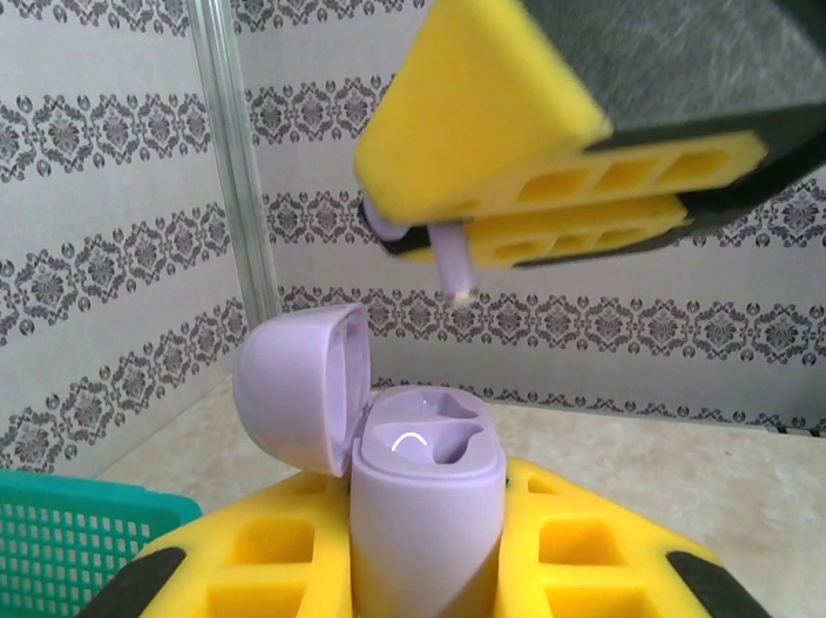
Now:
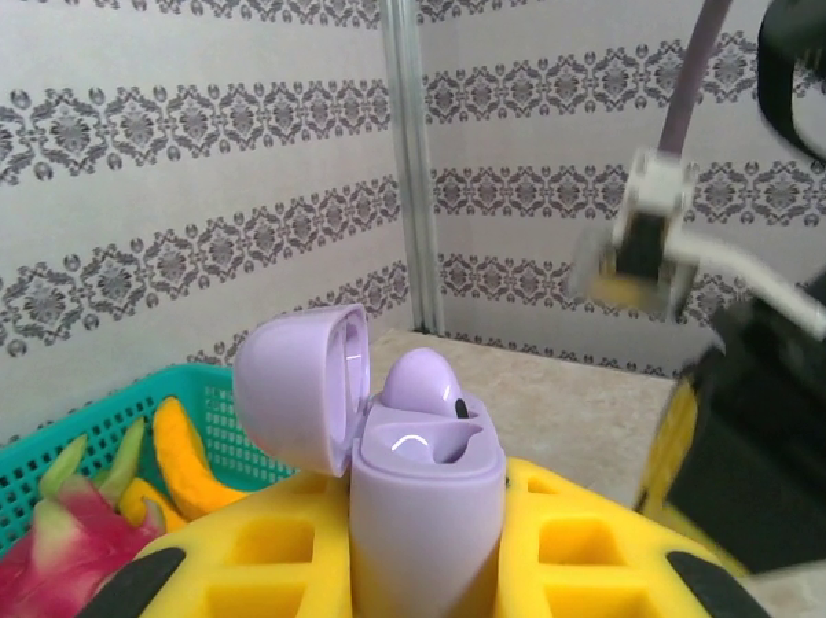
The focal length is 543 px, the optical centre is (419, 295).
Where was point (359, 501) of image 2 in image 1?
on the gripper
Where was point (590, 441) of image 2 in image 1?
hidden
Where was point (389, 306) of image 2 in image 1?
[225, 350]
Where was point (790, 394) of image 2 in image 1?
hidden
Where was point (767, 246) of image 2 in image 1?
[605, 266]
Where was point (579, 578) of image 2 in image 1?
on the gripper
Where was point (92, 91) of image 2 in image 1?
out of view
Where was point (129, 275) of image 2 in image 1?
out of view
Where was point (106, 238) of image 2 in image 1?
out of view
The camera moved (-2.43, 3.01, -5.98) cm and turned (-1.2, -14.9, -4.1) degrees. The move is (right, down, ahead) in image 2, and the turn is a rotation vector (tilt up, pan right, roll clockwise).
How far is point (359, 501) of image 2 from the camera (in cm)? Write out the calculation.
In image 1: it moves with the camera, so can't triangulate
Estimated depth ≈ 6.4 cm
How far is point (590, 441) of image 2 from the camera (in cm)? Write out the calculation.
In image 1: hidden, so can't triangulate
Estimated depth ≈ 53.5 cm
